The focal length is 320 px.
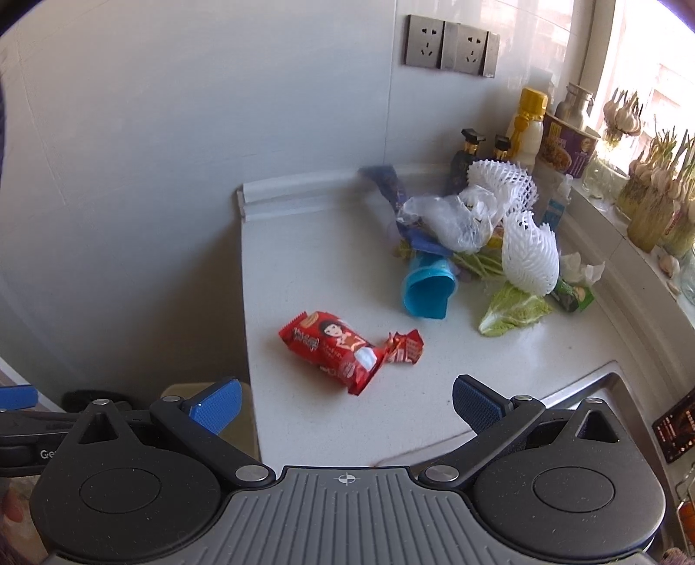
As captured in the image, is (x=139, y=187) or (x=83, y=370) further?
(x=83, y=370)

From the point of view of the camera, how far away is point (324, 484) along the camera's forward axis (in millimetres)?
54

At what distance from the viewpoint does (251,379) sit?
0.323 metres

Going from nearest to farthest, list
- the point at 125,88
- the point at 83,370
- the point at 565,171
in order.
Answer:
the point at 125,88 < the point at 565,171 < the point at 83,370

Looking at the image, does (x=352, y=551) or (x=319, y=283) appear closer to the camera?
(x=352, y=551)

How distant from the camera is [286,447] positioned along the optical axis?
0.914 ft

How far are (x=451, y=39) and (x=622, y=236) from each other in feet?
1.300

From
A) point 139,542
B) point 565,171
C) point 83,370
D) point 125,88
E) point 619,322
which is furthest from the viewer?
point 83,370

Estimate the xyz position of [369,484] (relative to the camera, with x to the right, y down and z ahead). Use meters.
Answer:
(0.004, 0.034, 0.054)

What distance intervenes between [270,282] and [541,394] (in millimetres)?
363

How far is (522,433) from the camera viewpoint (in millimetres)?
68

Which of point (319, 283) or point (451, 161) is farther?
point (451, 161)

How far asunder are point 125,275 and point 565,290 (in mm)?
742

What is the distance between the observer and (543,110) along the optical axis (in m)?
0.395

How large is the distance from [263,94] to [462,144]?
13.73 inches

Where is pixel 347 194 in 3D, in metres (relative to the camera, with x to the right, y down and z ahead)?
(-0.004, -0.179, 0.523)

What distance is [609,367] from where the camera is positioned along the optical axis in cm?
33.1

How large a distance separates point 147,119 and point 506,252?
1.685 ft

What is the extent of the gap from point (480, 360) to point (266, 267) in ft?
0.972

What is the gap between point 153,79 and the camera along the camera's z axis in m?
0.297

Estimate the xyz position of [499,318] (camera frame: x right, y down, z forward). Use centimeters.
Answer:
(18.7, 2.1, 37.3)

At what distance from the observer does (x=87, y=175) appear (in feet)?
1.161

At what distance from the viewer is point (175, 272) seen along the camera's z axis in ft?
1.798
